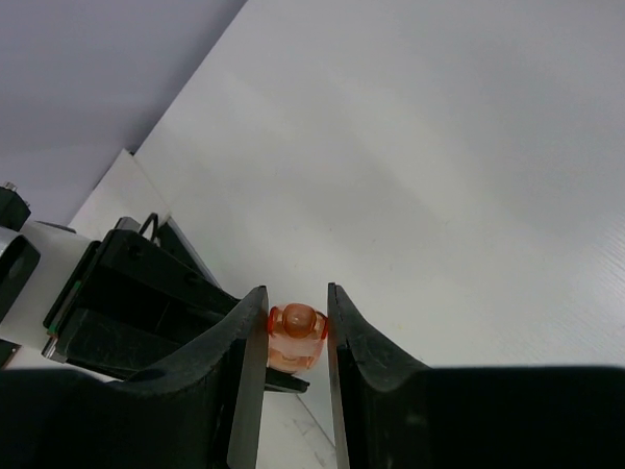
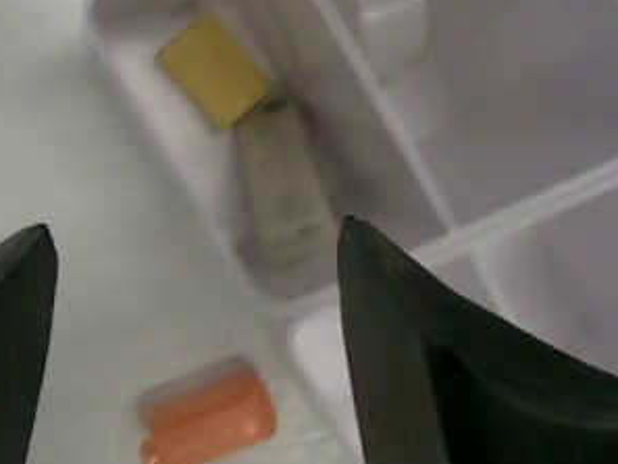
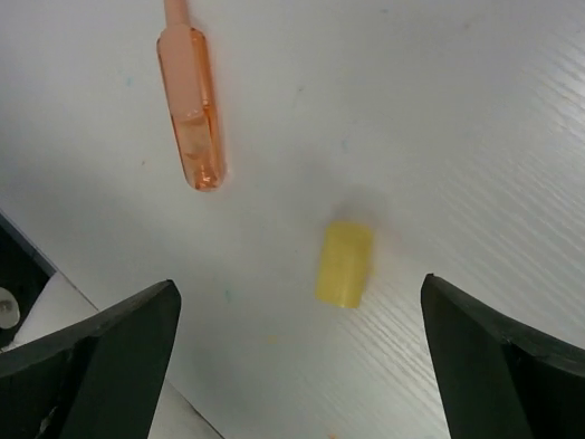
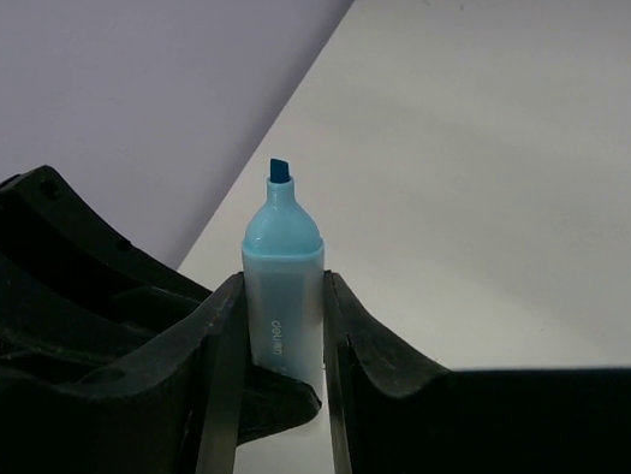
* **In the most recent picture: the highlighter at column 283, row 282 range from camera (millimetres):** 136
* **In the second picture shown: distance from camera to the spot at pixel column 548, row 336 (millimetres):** 300
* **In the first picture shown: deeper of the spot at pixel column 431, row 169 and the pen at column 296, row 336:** spot at pixel column 431, row 169
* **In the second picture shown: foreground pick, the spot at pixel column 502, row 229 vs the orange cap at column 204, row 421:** spot at pixel column 502, row 229
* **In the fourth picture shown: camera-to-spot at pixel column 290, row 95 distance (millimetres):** 646
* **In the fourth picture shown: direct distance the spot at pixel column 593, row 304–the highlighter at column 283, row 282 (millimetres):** 276
